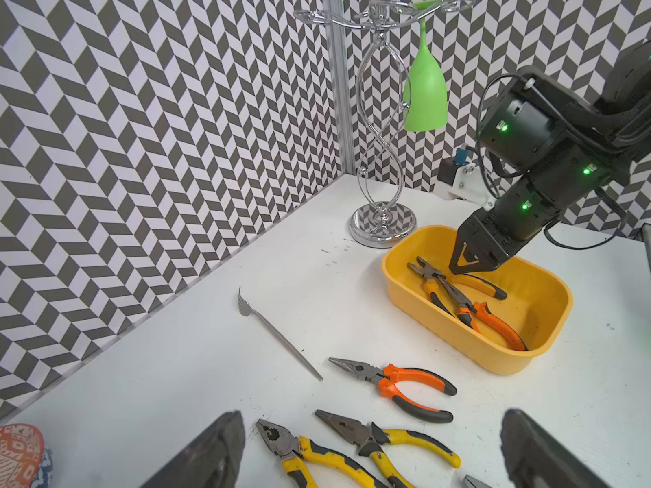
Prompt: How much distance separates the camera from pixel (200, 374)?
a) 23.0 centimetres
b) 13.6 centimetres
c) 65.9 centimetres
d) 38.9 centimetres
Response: d

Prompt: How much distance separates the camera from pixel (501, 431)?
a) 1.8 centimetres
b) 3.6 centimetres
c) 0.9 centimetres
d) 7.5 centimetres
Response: d

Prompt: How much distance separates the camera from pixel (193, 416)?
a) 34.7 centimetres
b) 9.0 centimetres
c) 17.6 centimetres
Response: a

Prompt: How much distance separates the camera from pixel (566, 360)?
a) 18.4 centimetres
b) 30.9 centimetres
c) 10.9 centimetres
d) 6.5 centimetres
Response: b

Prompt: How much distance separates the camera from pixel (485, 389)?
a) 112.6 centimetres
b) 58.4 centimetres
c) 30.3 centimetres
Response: c

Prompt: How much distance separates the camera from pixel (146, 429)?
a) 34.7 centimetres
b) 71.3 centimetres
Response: a

